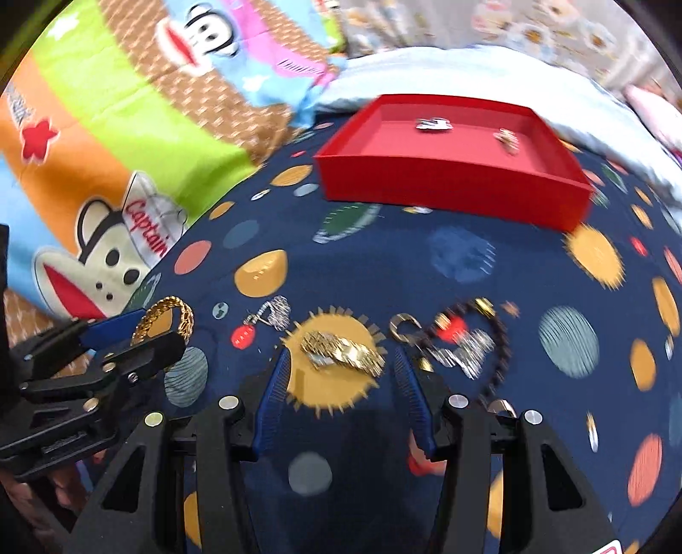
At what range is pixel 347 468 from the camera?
11.3 centimetres

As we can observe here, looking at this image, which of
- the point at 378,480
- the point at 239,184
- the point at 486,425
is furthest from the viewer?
the point at 239,184

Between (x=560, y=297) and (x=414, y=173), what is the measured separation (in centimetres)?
14.4

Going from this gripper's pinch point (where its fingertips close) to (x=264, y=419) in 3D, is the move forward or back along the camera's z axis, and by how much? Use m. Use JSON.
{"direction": "back", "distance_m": 0.055}

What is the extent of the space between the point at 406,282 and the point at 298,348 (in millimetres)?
83

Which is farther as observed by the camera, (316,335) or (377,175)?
(377,175)

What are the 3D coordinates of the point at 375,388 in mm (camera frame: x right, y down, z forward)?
(18, 56, 138)

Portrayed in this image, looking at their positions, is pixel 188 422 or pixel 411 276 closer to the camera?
pixel 188 422

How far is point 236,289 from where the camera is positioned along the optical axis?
203 mm

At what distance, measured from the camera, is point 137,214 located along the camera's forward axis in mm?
242

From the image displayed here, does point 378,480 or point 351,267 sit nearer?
point 378,480

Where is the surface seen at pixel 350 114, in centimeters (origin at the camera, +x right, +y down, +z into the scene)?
(1.4, -32.6, 42.4)

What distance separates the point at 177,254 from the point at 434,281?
269mm

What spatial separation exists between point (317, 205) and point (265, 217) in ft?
0.182

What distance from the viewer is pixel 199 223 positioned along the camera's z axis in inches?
11.40

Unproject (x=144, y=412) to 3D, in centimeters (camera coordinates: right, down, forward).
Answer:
(-15.9, 10.1, 14.9)

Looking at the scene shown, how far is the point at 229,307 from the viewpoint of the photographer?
0.638 feet

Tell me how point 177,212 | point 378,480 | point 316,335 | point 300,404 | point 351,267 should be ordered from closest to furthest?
1. point 378,480
2. point 300,404
3. point 316,335
4. point 351,267
5. point 177,212

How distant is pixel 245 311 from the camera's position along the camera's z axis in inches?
7.42

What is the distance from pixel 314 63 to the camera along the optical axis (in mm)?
474

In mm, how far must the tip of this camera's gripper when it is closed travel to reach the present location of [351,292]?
59

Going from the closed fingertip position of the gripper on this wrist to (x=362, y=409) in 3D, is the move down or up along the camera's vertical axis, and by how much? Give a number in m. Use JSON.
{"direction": "down", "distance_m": 0.030}

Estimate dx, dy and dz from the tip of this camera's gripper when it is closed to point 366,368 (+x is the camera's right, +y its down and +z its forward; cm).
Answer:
(1.2, 0.9, 1.4)

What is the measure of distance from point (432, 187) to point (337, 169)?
0.082 m

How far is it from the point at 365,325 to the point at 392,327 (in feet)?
0.057

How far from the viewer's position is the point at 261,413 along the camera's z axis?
75 millimetres

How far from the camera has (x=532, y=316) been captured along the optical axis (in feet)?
0.449
